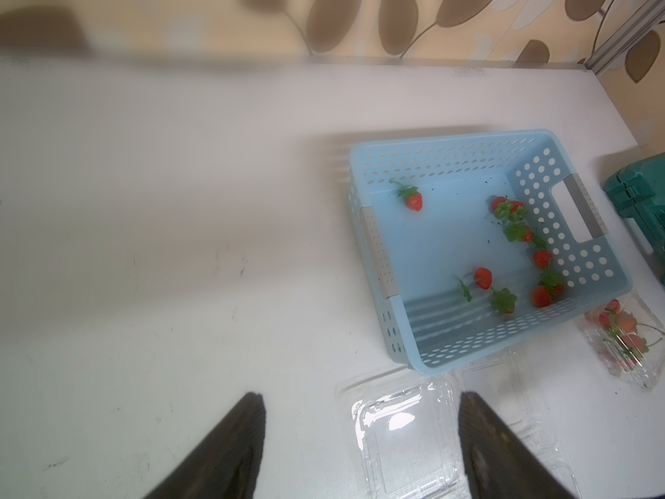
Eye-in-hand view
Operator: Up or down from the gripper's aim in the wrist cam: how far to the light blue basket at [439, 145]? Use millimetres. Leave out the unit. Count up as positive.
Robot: +41
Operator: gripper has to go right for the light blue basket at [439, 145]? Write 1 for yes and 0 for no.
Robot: 1
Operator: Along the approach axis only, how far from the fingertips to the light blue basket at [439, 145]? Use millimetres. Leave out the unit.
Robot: 273
